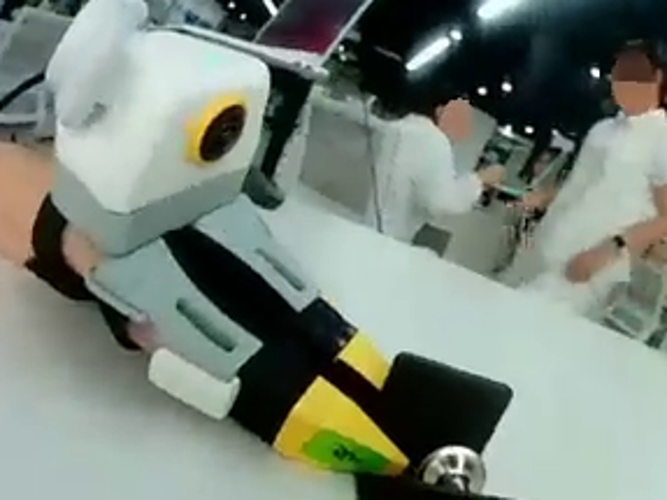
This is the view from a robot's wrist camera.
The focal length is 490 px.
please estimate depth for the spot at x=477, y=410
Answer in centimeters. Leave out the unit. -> 17.0
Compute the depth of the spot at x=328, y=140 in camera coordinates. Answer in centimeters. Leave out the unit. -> 151.5
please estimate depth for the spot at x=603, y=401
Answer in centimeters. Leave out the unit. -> 35.8
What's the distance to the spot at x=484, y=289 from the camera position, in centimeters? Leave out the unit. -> 62.0
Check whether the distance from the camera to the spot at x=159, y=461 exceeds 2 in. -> Yes.
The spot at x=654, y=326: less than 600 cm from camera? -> Yes.
